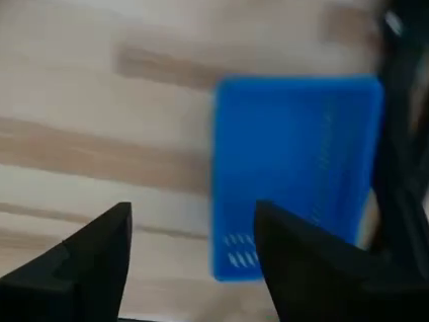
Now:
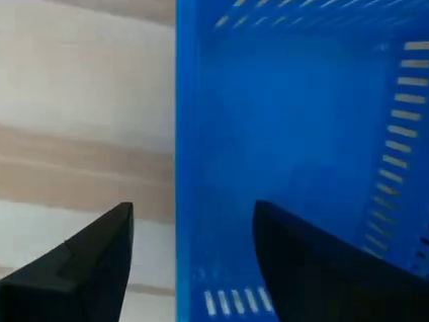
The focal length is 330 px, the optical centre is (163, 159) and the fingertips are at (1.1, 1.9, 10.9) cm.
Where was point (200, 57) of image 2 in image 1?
[231, 116]
